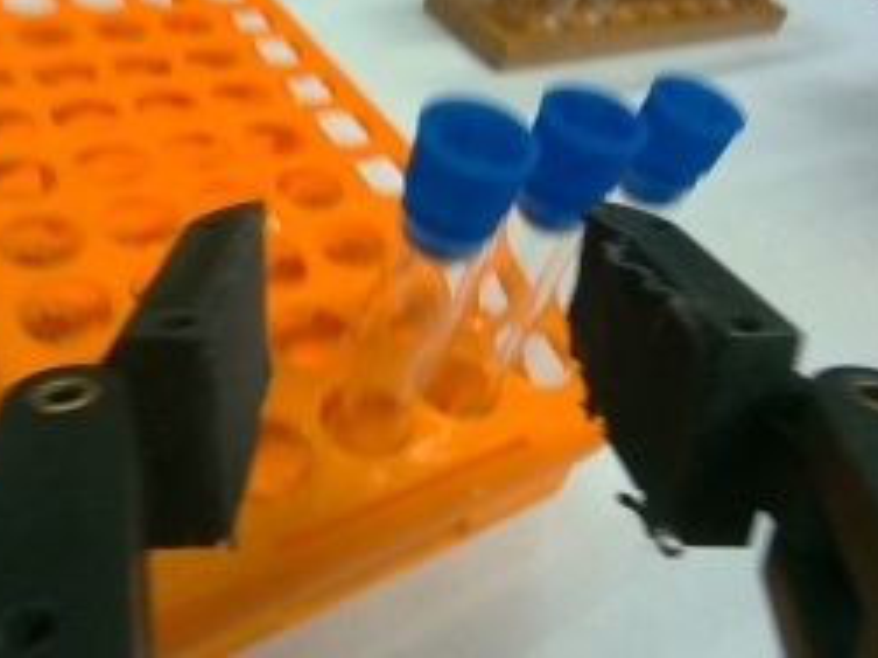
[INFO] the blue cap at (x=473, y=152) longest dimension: 2.2 centimeters
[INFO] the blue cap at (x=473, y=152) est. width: 1.4 centimeters
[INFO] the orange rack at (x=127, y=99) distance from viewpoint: 21.2 centimeters
